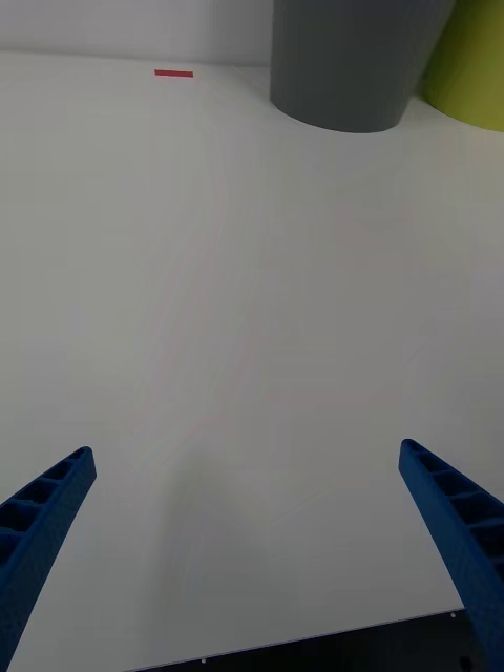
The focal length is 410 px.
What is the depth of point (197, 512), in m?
0.18
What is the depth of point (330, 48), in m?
0.38
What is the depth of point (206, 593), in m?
0.16
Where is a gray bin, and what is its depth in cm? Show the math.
Position in the image: (354, 66)
Edges: (272, 66), (425, 66)
Size in the image = 425 - 272 = 153 px
Real size ≈ 15.7 cm
Distance = focal length * real size / size in the image = 410 * 15.7 / 153 = 42.1 cm
